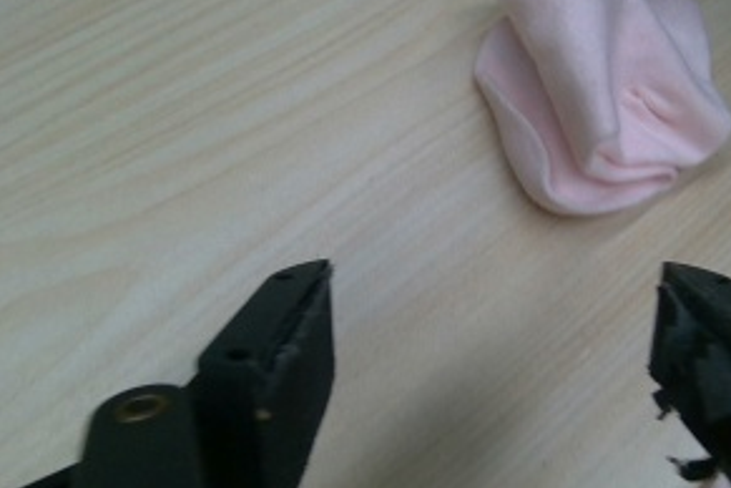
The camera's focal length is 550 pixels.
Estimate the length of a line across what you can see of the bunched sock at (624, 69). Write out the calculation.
Physical size ≈ 7.4 cm
Endpoints: (490, 111), (706, 44)
Size in the image = √((706 - 490)² + (111 - 44)²) = 226 px
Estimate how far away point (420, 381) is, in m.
0.139
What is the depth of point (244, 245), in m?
0.147
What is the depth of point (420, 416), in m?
0.135
